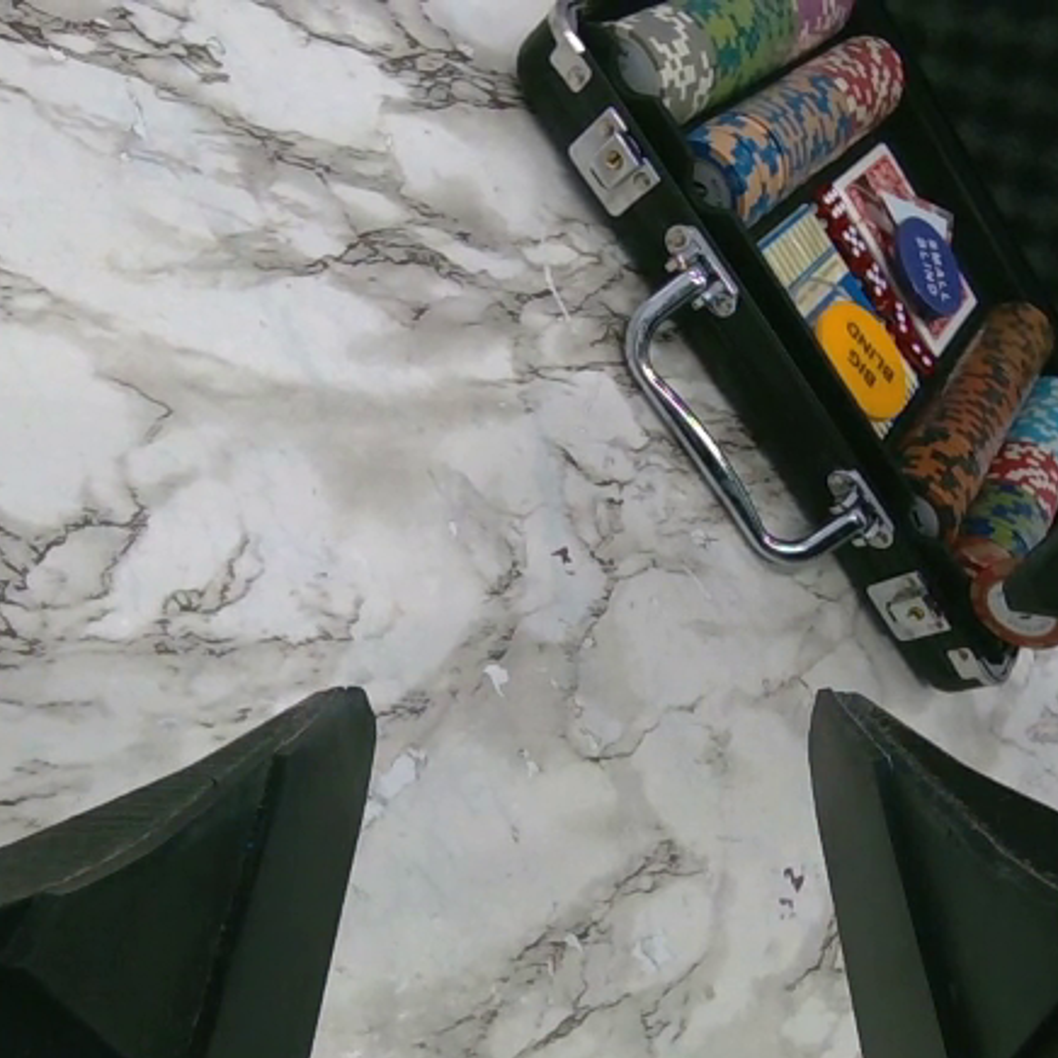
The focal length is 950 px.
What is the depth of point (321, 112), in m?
0.28
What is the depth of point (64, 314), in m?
0.22
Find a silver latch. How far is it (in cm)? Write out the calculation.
Pixel: (605, 151)
Edges: (588, 127), (636, 200)
Size in the image = √((636 − 588)² + (200 − 127)²) = 87 px
True size ≈ 2.8 cm
Distance = focal length × true size ÷ size in the image = 950 × 2.8 ÷ 87 = 30.6 cm
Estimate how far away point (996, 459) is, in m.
0.43
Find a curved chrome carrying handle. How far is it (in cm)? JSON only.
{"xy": [702, 280], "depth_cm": 32.4}
